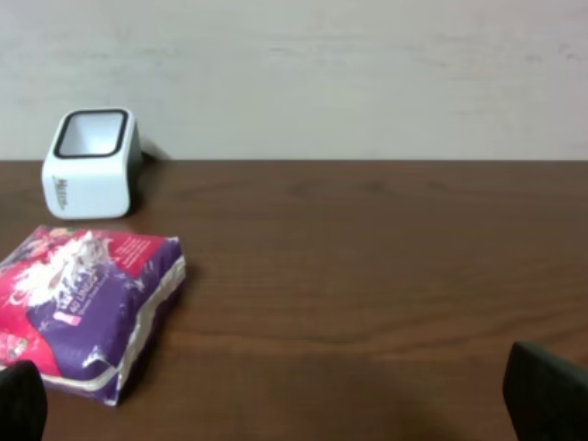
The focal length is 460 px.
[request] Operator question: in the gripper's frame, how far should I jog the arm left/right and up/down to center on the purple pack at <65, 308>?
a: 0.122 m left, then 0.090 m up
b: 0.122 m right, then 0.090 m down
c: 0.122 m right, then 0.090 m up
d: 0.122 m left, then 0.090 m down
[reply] d
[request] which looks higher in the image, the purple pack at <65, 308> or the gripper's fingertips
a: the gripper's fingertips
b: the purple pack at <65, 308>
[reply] b
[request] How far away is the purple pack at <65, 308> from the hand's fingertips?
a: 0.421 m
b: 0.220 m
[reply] b
